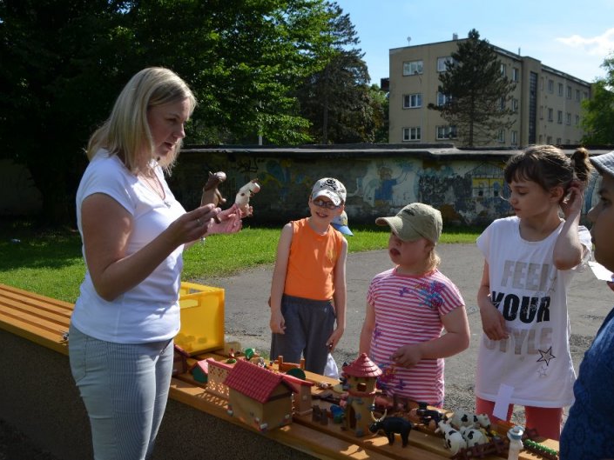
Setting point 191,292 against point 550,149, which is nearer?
point 550,149

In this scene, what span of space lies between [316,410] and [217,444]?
627 mm

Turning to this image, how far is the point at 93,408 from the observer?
6.93 feet

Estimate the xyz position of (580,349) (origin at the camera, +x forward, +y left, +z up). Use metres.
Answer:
(5.71, -2.67, -1.16)

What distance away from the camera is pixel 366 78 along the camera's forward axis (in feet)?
154

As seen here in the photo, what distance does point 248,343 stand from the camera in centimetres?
612

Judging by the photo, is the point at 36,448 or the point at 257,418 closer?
the point at 257,418

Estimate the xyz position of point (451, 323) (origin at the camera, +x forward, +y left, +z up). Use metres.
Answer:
(2.68, -0.66, -0.43)

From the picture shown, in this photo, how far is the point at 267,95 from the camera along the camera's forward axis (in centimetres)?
1845

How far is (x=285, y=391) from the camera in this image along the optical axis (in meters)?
2.37

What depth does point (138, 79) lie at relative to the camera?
218cm

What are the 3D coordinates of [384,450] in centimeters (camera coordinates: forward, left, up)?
(206, -27, -77)

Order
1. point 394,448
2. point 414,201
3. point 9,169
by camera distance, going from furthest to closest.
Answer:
point 9,169 → point 414,201 → point 394,448

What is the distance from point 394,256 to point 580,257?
81 cm

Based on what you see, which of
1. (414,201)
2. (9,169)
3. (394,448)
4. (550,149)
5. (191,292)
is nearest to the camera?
(394,448)

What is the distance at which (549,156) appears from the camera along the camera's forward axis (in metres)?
2.60

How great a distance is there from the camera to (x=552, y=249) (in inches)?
105

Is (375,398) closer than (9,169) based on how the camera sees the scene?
Yes

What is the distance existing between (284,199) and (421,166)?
474 centimetres

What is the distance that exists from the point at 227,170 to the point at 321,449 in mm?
18964

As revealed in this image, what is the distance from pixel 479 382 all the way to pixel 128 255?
1.71 meters

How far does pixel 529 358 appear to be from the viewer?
264 cm

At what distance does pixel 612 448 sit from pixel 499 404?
145 centimetres
